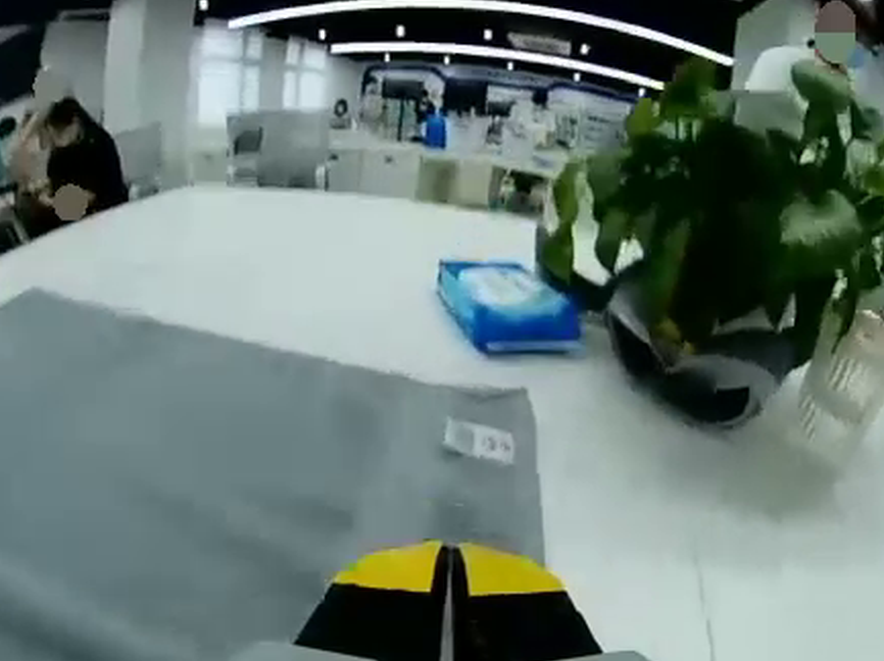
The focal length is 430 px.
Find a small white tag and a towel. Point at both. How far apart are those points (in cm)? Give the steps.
Small white tag: pixel (478, 441), depth ≈ 28.1 cm
Towel: pixel (178, 474), depth ≈ 21.9 cm
Offset in the image plane ≈ 18.5 cm
Depth offset = 28.1 - 21.9 = 6.2 cm
Straight-line distance = √(offset in the image plane² + depth offset²) = √(18.5² + 6.2²) = 19.5 cm
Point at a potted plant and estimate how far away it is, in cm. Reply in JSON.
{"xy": [729, 229], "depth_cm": 22.6}
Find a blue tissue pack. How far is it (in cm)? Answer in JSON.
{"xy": [505, 307], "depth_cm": 39.1}
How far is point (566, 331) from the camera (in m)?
0.395
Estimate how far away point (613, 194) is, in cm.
35.7
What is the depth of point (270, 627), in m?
0.151
